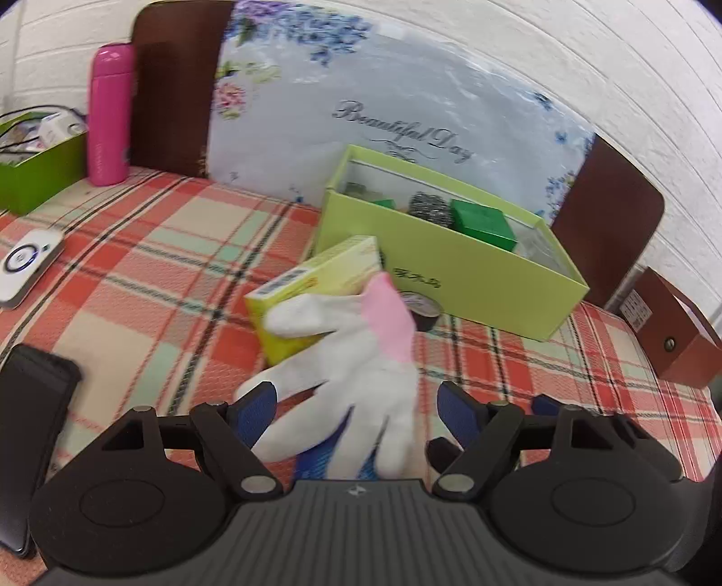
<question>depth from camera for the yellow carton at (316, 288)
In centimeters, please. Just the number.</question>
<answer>21</answer>
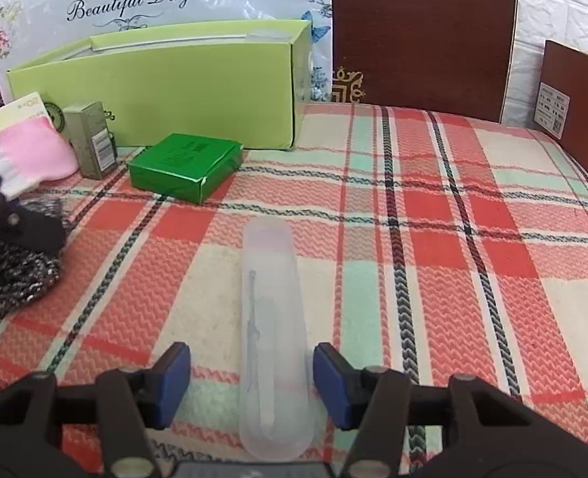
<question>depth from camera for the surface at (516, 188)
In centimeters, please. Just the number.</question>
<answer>28</answer>
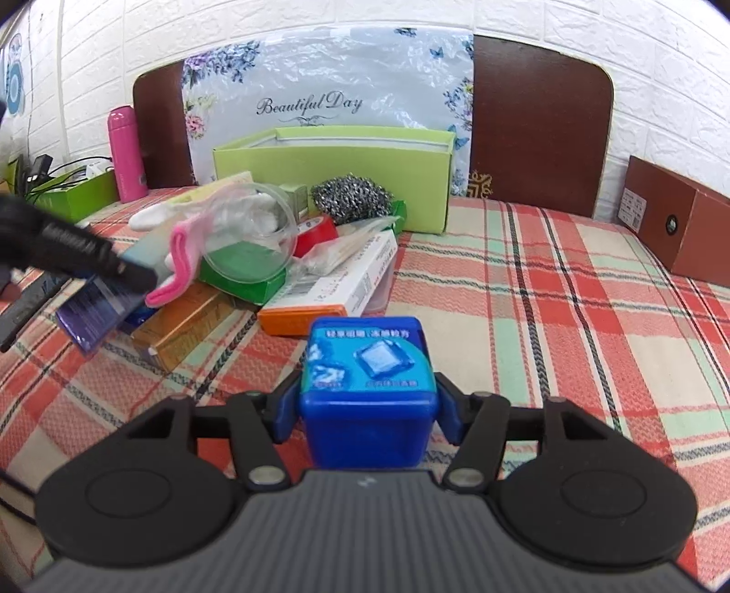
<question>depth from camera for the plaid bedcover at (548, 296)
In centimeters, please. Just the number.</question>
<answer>26</answer>
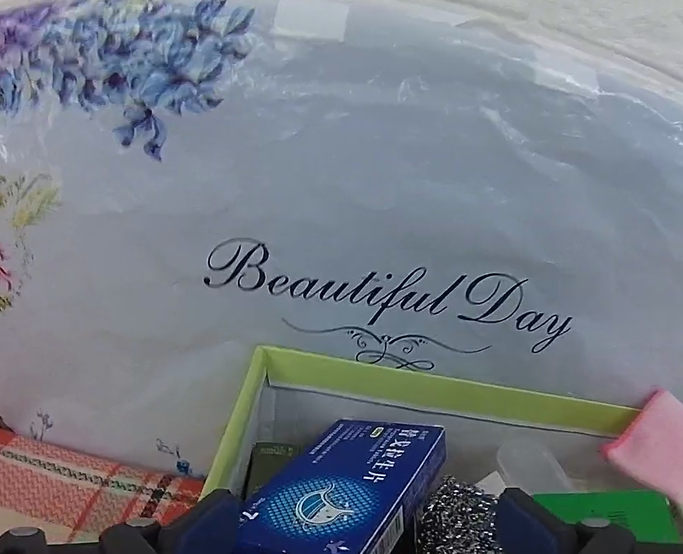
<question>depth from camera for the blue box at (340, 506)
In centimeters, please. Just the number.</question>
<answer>18</answer>
